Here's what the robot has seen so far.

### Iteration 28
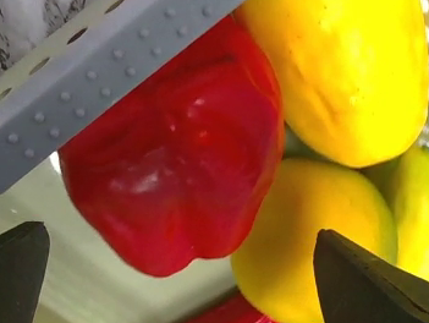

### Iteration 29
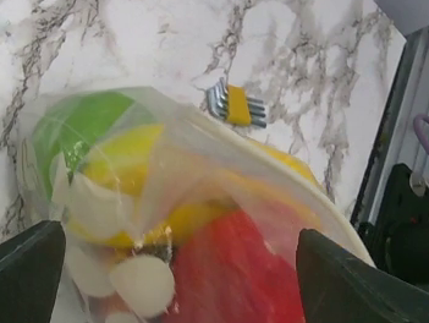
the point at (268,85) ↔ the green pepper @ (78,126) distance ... 258 millimetres.
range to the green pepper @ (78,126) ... 225 millimetres.
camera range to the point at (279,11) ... 480 millimetres.
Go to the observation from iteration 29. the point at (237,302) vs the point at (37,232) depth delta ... 71 millimetres.
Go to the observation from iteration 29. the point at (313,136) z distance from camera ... 474 millimetres.
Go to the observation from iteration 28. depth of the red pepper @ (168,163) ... 139 millimetres.
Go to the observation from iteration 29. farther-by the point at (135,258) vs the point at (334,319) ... 95 millimetres.
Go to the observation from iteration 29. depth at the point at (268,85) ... 450 millimetres.
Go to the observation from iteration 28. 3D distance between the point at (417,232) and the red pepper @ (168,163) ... 130 millimetres.
